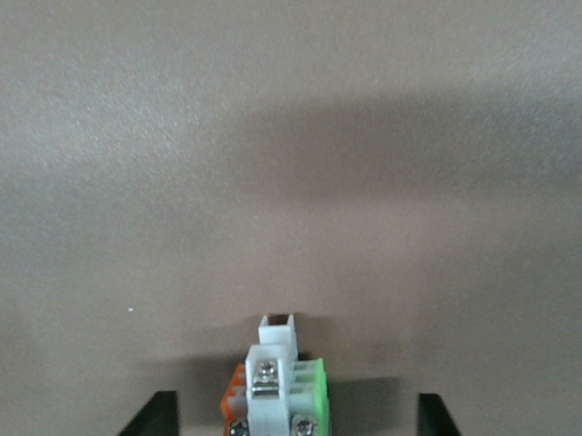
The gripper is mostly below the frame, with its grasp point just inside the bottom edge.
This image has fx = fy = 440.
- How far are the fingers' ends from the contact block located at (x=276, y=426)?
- 1.7 in.
